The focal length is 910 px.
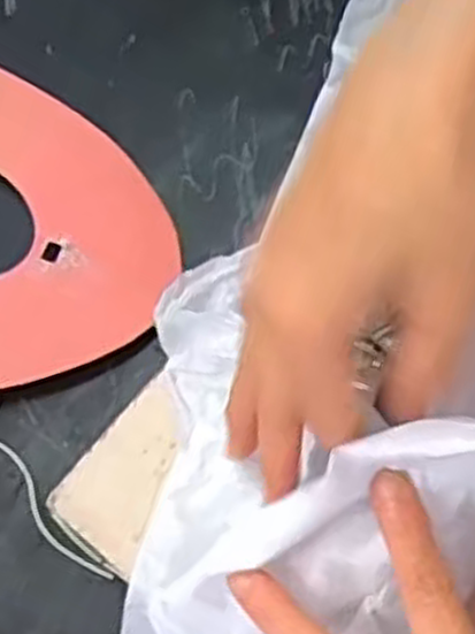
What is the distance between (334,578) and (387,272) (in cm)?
11.9

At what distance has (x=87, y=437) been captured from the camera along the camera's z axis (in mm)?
415

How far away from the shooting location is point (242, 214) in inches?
17.74

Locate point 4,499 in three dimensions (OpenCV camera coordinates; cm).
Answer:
(-10.6, 8.4, 41.4)

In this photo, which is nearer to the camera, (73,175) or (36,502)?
(36,502)

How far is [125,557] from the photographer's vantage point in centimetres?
37.4

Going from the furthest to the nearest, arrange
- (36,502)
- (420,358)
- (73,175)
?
(73,175), (36,502), (420,358)

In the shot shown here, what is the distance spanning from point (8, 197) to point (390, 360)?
0.26m

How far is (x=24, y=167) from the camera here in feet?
1.52

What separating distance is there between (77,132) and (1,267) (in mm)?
77

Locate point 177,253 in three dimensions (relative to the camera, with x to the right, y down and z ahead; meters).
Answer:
(-0.028, -0.029, 0.444)

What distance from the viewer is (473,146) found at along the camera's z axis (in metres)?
0.25

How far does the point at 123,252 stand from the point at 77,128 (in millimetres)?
74

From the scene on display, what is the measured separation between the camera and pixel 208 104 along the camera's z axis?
1.553 feet

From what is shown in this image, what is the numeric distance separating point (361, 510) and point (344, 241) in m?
0.11

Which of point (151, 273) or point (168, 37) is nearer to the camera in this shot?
point (151, 273)

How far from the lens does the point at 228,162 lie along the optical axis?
460 mm

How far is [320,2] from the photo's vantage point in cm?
48.8

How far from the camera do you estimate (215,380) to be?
37.0 cm

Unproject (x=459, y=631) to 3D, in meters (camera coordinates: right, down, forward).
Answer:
(0.072, 0.102, 0.282)

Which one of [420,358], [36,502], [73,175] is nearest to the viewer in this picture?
[420,358]
